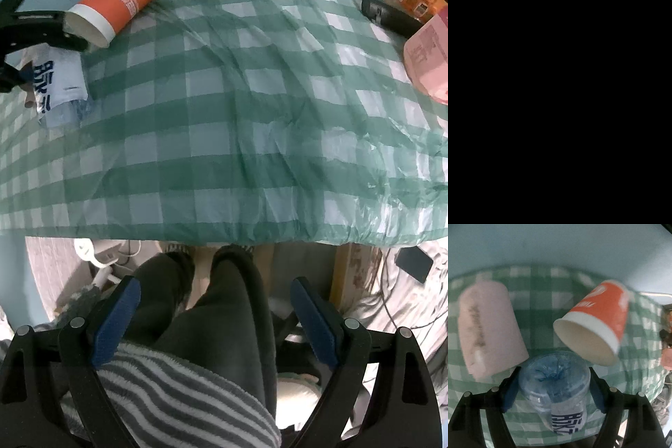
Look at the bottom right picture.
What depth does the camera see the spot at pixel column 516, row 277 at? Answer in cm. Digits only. 14.3
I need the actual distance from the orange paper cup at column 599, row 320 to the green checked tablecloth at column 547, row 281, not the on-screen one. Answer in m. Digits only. 0.115
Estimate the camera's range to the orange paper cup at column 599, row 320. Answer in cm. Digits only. 8.8
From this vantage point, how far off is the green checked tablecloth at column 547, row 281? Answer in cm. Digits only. 15.6
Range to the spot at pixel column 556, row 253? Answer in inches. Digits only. 5.1
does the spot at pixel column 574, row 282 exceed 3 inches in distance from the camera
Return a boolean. True
